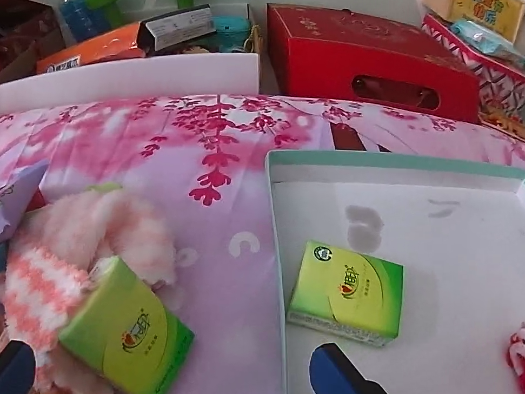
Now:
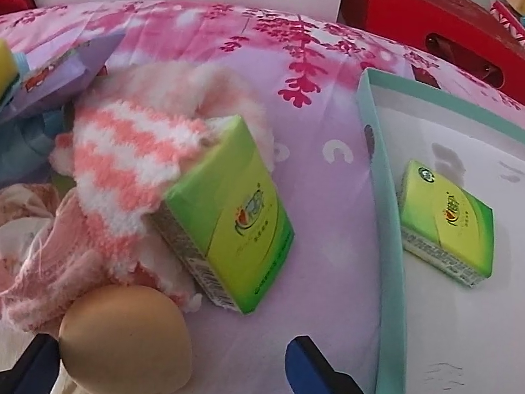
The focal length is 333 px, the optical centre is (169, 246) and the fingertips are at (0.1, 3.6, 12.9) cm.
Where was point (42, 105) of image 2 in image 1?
out of view
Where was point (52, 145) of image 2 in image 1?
out of view
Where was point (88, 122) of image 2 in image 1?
[14, 269]
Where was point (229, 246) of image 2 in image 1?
[121, 363]
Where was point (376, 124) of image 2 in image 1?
[272, 215]
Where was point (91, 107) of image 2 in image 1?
[17, 252]
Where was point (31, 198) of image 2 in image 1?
out of view
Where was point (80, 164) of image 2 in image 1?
[8, 309]
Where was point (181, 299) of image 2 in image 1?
out of view
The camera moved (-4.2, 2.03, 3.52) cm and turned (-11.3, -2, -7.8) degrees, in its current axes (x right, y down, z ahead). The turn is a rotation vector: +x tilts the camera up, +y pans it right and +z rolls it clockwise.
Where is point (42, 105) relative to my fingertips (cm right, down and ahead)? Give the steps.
Same point in image 1: out of view, so can't triangulate
Depth by eye: about 13.9 cm
Right of the camera: about -6.0 cm
Down from the camera: about -6.7 cm
Offset = (right, down, depth) - fingertips = (-6.0, -6.7, 13.9) - (0.1, 3.6, 12.9) = (-6.1, -10.3, 1.0) cm
If I closed now, would that point be between the fingertips? no
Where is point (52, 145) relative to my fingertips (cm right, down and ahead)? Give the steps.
Same point in image 1: out of view, so can't triangulate
Depth by eye: about 15.3 cm
Right of the camera: about -5.8 cm
Down from the camera: about -5.0 cm
Offset = (right, down, depth) - fingertips = (-5.8, -5.0, 15.3) - (0.1, 3.6, 12.9) = (-5.9, -8.6, 2.4) cm
If I closed now, would that point be between the fingertips? no
